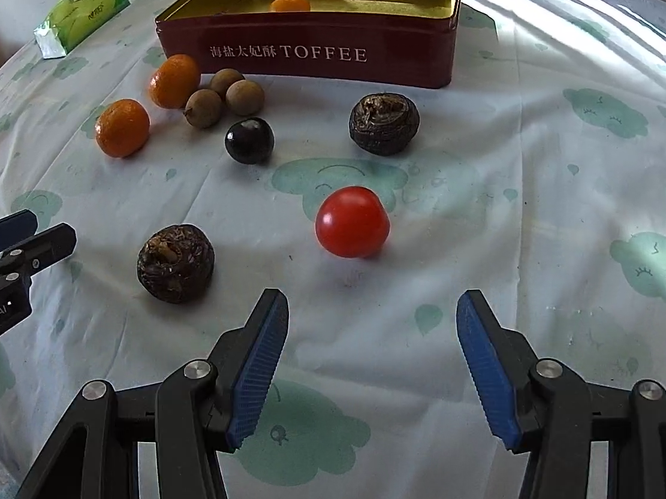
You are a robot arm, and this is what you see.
Q1. Which horizontal direction does the red tomato seen at (x=351, y=224) take toward the orange seen at (x=121, y=129) in this image, right or left?
A1. Left

Q2. Taking the red tomato seen at (x=351, y=224) as the fixed target, in which direction, right or left, must the dark wrinkled fruit seen at (x=175, y=262) travel within the frame?
A2. Right

Q3. if the fingers only open to 6 cm, is the red tomato seen at (x=351, y=224) narrow enough for them? Answer yes or no.
A3. Yes

Q4. Which vertical direction in the frame gets the orange seen at (x=121, y=129) over to the red tomato seen at (x=351, y=224)?
A4. Down

Q5. can you tell me if the dark wrinkled fruit seen at (x=175, y=262) is down or up from the orange seen at (x=121, y=129) in the picture?
A5. Down

